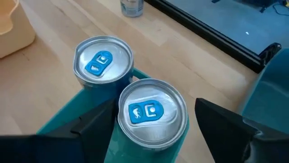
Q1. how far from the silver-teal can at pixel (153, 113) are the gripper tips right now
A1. roughly 0.007 meters

